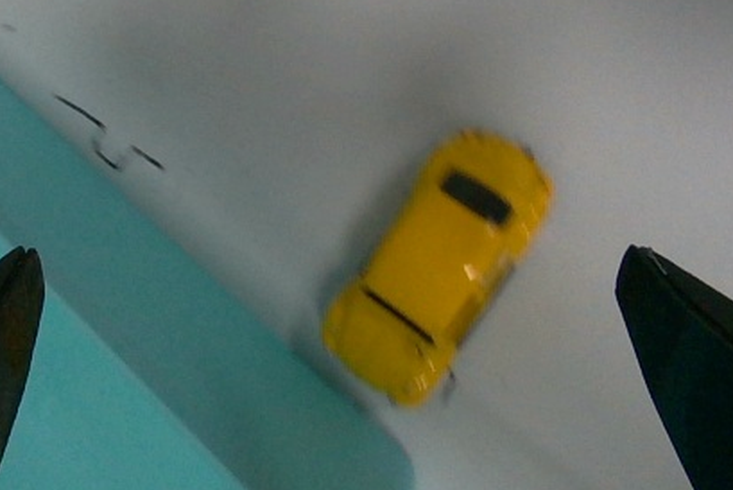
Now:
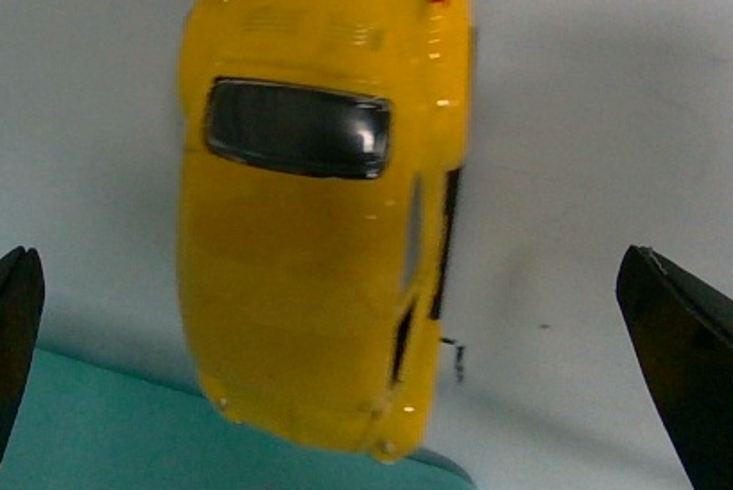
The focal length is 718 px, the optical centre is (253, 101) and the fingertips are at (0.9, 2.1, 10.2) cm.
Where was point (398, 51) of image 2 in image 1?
[520, 198]
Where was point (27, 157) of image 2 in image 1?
[292, 171]
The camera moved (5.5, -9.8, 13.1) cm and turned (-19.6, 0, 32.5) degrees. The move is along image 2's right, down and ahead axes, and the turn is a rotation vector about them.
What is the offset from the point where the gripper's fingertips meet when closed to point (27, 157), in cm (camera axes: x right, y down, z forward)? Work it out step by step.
In image 1: (292, 171)
Lens distortion: small
Corrected for the turn = (292, 171) rotated by (19.6, 0, -32.5) degrees = (256, -98)
Disparity in y = -98 - 157 = -255 px
Pixels from centre = -98 - 101 = -199 px
Depth = (focal length · move down - pixels from centre · move ahead) / disparity = (718 · (-9.8) - (-199) · 13.1) / (-255) = (-7036.4 - (-2606.9)) / (-255) = -4429.5 / (-255) = 17.4 cm
Right of the camera = (x - centre x) · depth / focal length = (27 - 253) · 17.4 / 718 = -5.5 cm
Down from the camera = (y - centre y) · depth / focal length = (157 - 101) · 17.4 / 718 = 1.4 cm
From the fingertips = (right, down, depth) - fingertips = (-5.5, 1.4, 17.4) - (0.9, 2.1, 10.2) = (-6.4, -0.7, 7.2) cm
Would the fingertips close on that exact spot? no
